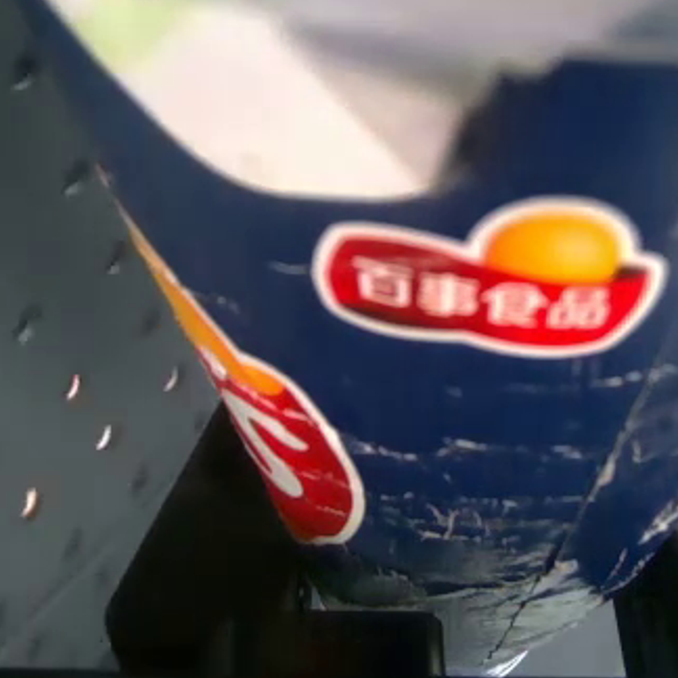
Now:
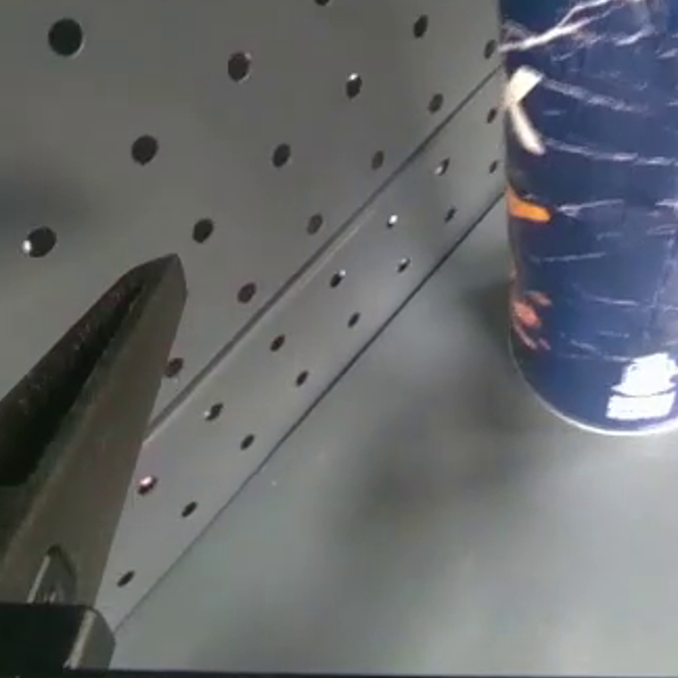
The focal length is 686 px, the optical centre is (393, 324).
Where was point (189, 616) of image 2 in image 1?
out of view
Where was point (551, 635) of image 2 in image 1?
out of view
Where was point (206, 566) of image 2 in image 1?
out of view
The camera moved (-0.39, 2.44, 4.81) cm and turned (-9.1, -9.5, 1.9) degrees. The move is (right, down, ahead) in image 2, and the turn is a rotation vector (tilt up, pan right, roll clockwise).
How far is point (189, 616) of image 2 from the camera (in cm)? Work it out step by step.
Match in image 1: out of view, so can't triangulate
Depth by eye ≈ 18.7 cm
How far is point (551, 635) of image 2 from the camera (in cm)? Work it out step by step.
Match in image 1: out of view, so can't triangulate
Depth by eye ≈ 17.1 cm
